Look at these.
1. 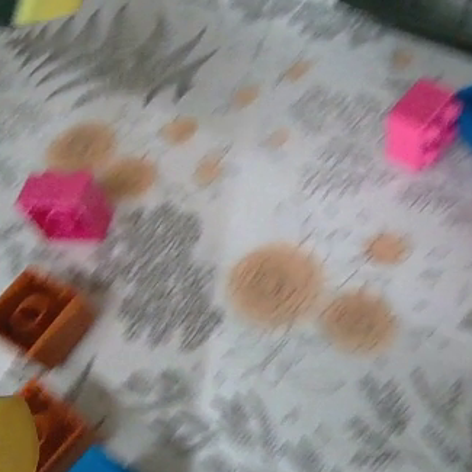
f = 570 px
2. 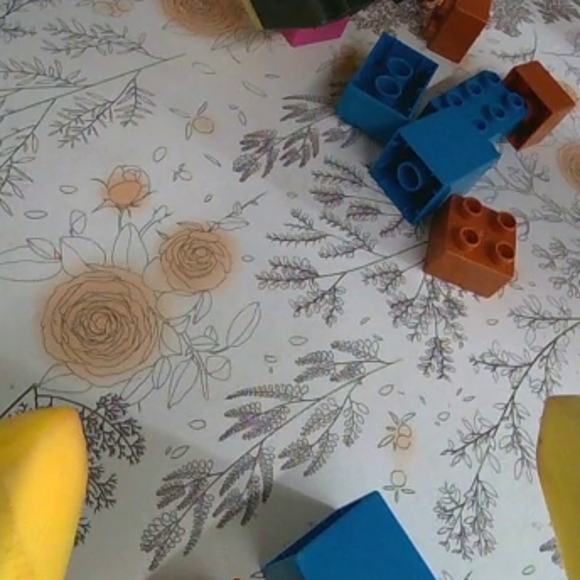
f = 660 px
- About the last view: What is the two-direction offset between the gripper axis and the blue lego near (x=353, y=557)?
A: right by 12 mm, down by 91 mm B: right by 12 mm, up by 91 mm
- A
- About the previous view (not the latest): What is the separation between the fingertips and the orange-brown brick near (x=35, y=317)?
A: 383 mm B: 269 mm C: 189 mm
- C
